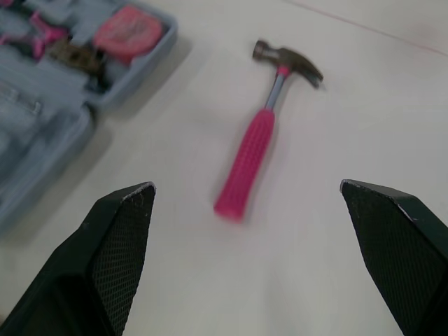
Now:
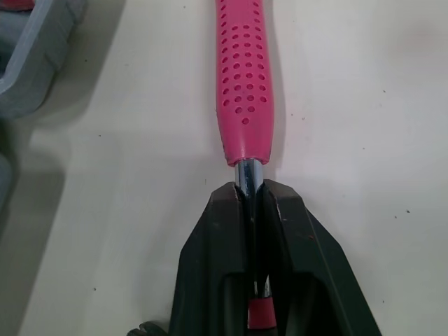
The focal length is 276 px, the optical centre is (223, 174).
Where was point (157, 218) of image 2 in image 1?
[144, 178]
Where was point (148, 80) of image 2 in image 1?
[167, 119]
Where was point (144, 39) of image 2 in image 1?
[174, 100]
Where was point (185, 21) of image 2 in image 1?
[196, 98]
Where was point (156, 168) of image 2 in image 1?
[153, 158]
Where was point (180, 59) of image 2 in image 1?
[185, 115]
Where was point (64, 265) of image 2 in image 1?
[98, 182]
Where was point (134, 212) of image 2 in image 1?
[136, 172]
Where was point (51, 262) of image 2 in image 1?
[94, 179]
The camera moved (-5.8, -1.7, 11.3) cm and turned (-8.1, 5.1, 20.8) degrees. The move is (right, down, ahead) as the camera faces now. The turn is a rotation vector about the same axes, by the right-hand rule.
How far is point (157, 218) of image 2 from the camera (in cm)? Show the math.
In image 1: (144, 178)
Lens distortion: small
Corrected for the turn = (144, 178) rotated by (8.1, -5.1, -20.8) degrees = (117, 172)
Parallax in y = 172 - 218 = -46 px
Pixels from centre = 172 - 174 = -2 px
Depth = (focal length × move down - pixels from centre × move ahead) / parallax = (276 × (-1.7) - (-2) × 11.3) / (-46) = (-469.2 - (-22.6)) / (-46) = -446.6 / (-46) = 9.7 cm
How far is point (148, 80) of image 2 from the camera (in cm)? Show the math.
In image 1: (167, 119)
Lens distortion: small
Corrected for the turn = (167, 119) rotated by (8.1, -5.1, -20.8) degrees = (115, 106)
Parallax in x = 115 - 148 = -33 px
Pixels from centre = 115 - 223 = -108 px
Depth = (focal length × move right - pixels from centre × move ahead) / parallax = (276 × (-5.8) - (-108) × 11.3) / (-33) = (-1600.8 - (-1220.4)) / (-33) = -380.4 / (-33) = 11.5 cm
